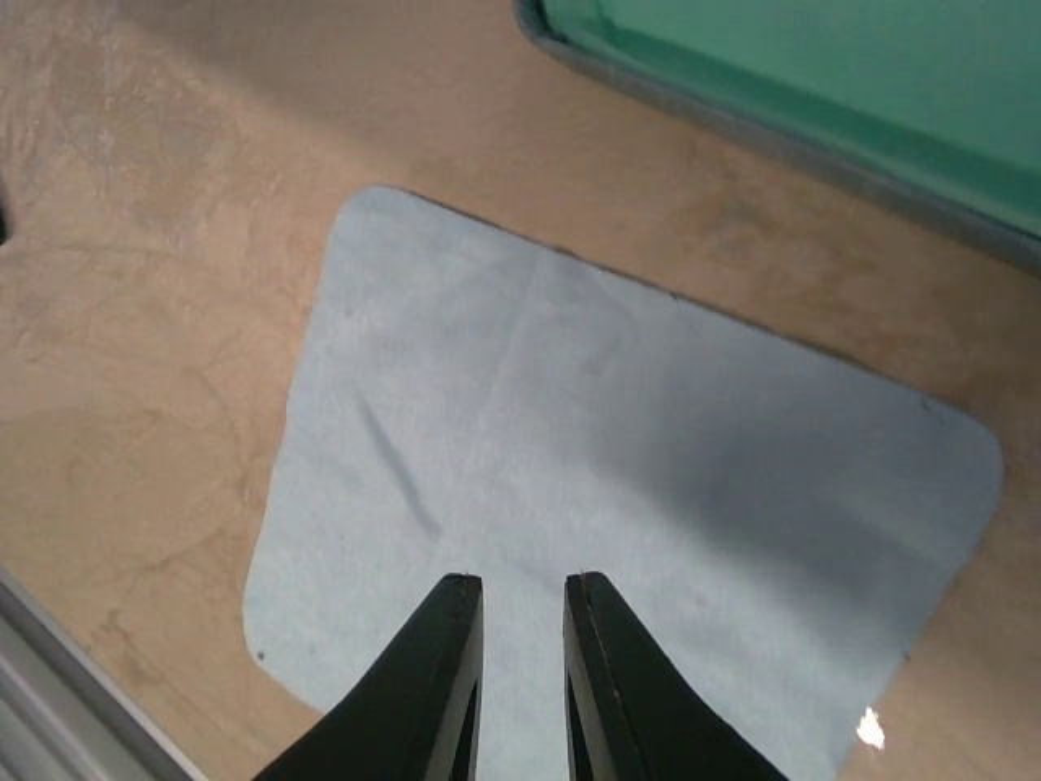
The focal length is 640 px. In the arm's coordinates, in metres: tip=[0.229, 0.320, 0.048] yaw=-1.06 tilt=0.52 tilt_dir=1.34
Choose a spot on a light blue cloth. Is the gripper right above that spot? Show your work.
Light blue cloth: pixel (514, 415)
Going straight down, the gripper lands at: (599, 530)
Error right in the picture ≈ -0.018 m
Error up in the picture ≈ 0.023 m
Picture right, in the arm's axes = (cos(yaw), sin(yaw)) = (cos(-1.06), sin(-1.06)) = (0.489, -0.872)
Picture up, in the arm's axes = (-sin(yaw), cos(yaw)) = (0.872, 0.489)
Move = error right × picture right + error up × picture up = -0.018 × (0.489, -0.872) + 0.023 × (0.872, 0.489) = (0.011, 0.027) m
Target = tip + move = (0.229, 0.320) + (0.011, 0.027) = (0.240, 0.347) m
Length of the move = √(0.011² + 0.027²) = 0.029 m
Lined up (within 0.02 m)? 0.029 ≥ 0.02, so no
